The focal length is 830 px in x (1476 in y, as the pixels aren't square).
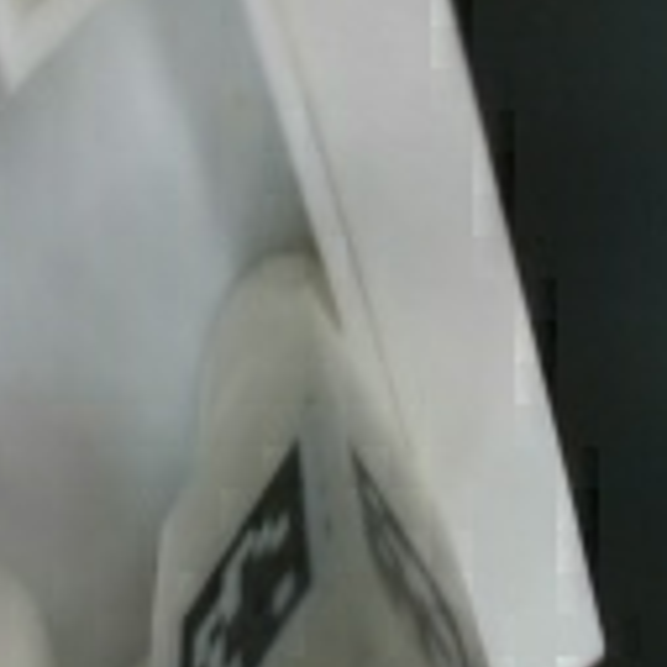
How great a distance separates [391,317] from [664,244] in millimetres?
63

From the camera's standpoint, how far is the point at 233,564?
9.6 cm

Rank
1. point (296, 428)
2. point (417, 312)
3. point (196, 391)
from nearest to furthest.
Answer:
point (296, 428), point (417, 312), point (196, 391)

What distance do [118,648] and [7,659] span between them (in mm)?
22

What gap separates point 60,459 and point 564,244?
0.10m

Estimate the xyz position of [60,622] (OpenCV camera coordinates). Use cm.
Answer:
(-5.2, 3.1, 15.4)

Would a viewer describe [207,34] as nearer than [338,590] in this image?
No

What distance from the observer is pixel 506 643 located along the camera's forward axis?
0.445ft

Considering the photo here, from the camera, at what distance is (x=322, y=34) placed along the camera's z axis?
4.52 inches

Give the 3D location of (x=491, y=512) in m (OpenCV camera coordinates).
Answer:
(0.024, 0.016, 0.131)

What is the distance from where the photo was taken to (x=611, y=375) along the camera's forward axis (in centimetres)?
16.1

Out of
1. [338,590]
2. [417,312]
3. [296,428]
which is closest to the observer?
[338,590]

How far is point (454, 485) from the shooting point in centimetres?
12.9

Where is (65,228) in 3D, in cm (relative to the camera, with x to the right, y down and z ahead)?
(-4.6, -1.0, 14.1)

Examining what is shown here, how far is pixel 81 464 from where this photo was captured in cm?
14.9

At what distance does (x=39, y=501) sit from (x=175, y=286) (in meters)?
0.04

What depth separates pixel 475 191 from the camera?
0.398 ft

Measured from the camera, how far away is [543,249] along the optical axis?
0.15m

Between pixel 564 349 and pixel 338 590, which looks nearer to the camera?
pixel 338 590

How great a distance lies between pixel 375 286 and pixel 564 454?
5.8 centimetres

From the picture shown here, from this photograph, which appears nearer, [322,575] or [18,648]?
[322,575]

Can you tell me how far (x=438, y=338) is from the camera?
0.409 ft
